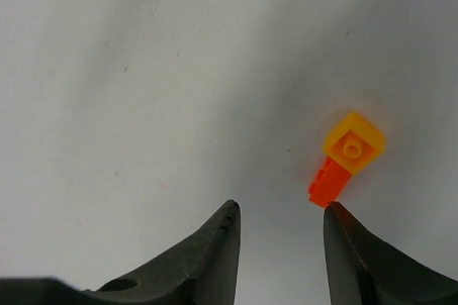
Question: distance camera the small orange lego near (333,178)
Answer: That's 154 millimetres.

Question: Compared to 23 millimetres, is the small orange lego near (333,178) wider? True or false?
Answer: false

